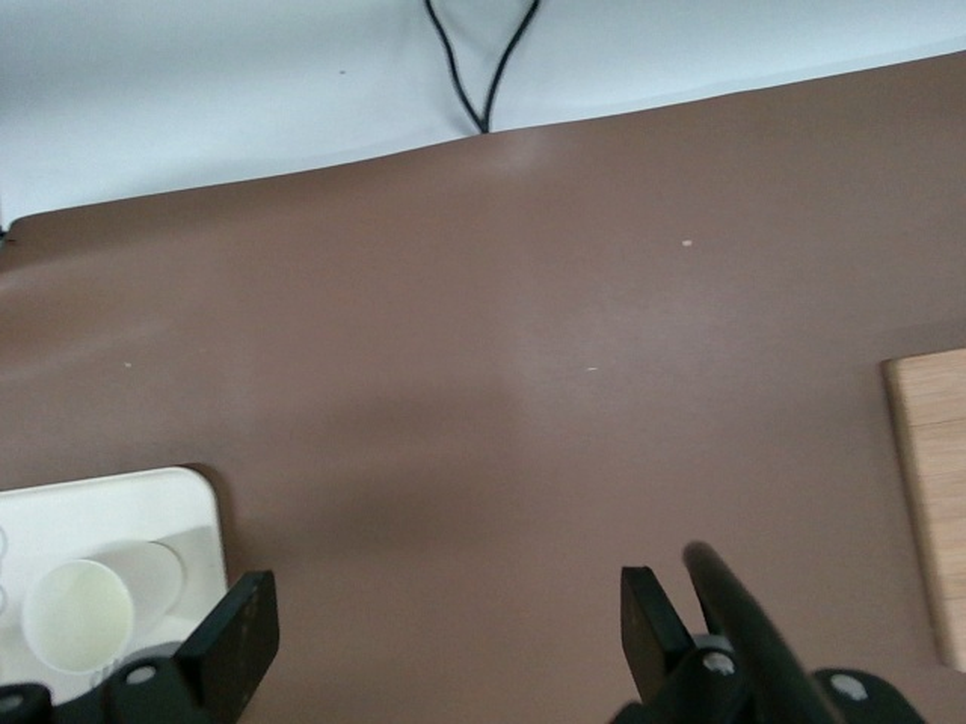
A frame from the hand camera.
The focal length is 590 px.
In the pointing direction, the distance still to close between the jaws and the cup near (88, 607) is 21.8 centimeters.
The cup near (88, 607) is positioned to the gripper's left.
